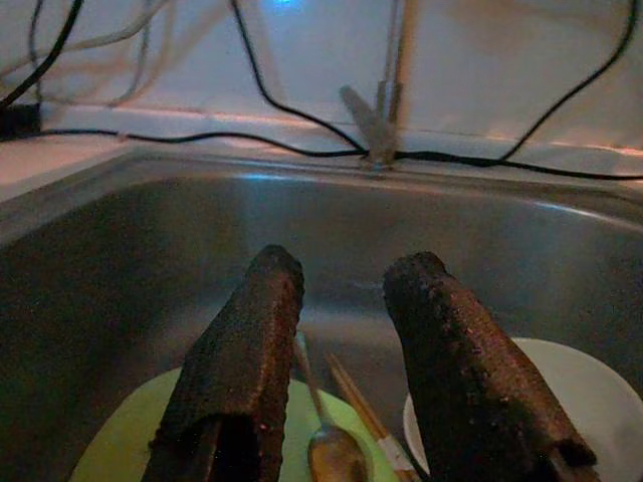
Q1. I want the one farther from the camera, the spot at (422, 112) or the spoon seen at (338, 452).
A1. The spot at (422, 112).

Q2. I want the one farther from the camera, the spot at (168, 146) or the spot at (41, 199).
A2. The spot at (168, 146).

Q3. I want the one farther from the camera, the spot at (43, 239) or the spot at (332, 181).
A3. The spot at (332, 181).

